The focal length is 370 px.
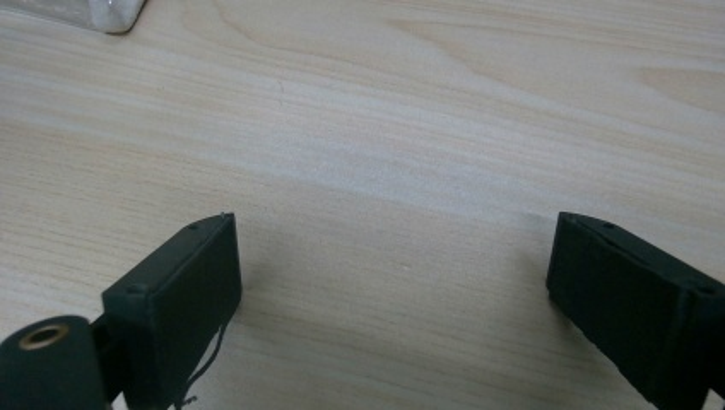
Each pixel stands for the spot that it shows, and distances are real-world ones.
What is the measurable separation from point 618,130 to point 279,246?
11.2cm

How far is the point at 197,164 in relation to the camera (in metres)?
0.117

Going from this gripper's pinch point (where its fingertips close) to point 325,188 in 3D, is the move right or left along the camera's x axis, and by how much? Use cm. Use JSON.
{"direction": "left", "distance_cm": 2.0}

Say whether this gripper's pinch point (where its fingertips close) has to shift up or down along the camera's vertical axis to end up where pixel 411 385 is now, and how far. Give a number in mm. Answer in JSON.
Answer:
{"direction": "down", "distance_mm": 39}

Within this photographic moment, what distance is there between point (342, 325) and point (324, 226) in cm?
2.8

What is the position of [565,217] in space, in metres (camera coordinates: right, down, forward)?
(0.045, 0.003, 0.081)

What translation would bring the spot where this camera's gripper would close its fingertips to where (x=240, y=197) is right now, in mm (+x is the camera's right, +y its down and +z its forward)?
(-46, -9, 0)

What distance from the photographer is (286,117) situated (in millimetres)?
122

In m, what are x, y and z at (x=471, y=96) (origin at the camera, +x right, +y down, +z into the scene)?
(0.036, -0.036, 0.124)

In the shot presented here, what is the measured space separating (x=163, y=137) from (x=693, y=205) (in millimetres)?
164

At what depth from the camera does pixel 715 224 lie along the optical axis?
4.17 inches

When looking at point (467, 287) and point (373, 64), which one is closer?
point (467, 287)

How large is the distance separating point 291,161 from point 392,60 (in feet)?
0.168

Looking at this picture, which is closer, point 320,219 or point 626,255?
point 626,255

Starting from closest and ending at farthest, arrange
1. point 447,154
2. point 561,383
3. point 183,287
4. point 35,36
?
point 183,287
point 561,383
point 447,154
point 35,36

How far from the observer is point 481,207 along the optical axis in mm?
109

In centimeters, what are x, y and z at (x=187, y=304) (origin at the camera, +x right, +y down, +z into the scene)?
(-3.1, 1.8, 6.5)

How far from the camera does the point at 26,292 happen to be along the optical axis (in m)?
0.103

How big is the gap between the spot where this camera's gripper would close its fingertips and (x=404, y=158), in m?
0.022

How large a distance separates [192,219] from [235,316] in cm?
3.2

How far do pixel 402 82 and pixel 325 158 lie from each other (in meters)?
0.038

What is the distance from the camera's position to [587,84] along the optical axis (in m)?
0.125

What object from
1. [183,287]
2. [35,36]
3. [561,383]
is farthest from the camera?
[35,36]

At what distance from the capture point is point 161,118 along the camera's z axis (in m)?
0.123

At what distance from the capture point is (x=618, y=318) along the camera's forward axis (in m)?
0.068

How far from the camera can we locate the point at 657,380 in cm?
6.0

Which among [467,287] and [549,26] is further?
[549,26]
